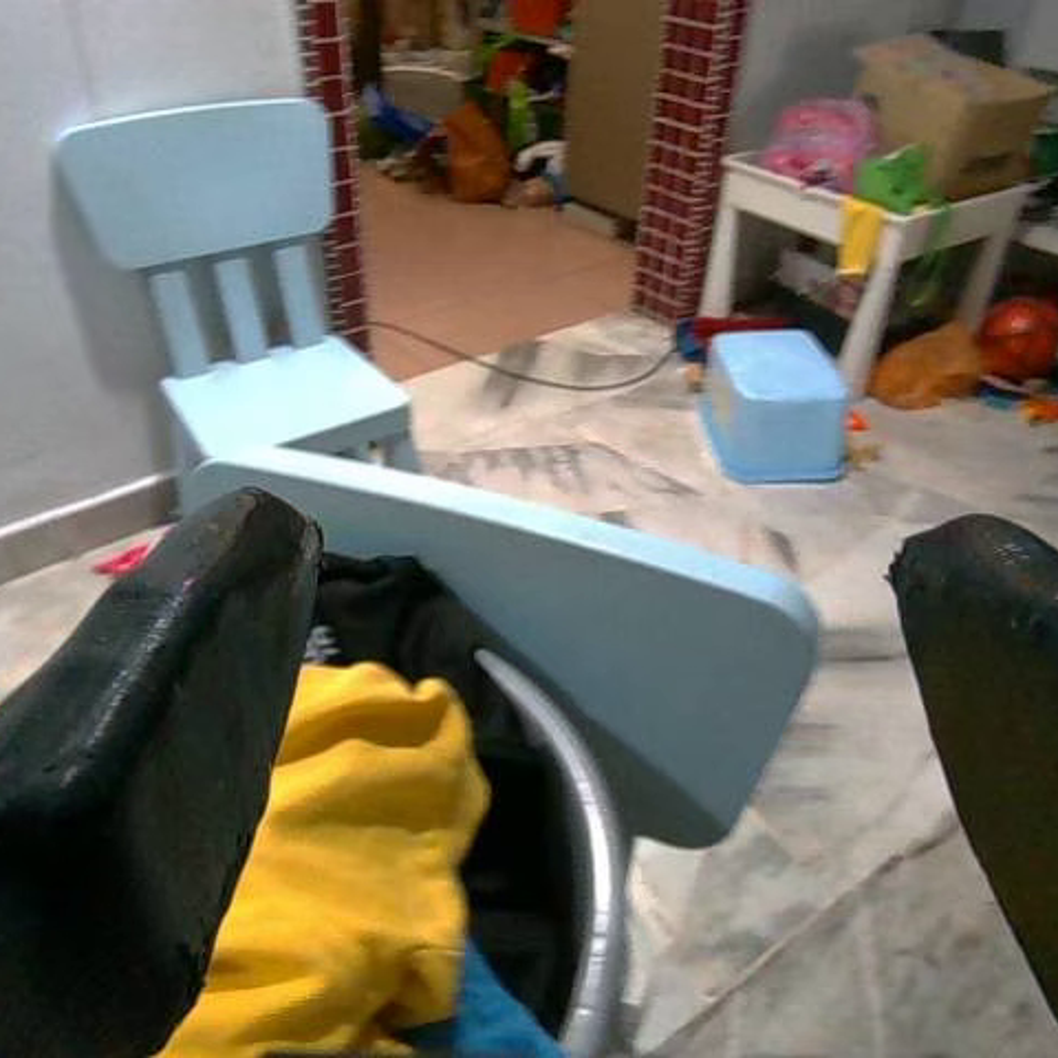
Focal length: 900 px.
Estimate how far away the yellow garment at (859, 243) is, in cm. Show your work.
Real size ≈ 13.5 cm
Edge pixels: (857, 275), (863, 201)
Size in pixels = √((863 − 857)² + (275 − 201)²) = 74 px
Depth = focal length × real size / size in pixels = 900 × 13.5 / 74 = 164.2 cm
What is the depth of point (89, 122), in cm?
115.8
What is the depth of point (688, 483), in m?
1.598
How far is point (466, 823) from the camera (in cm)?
37.5
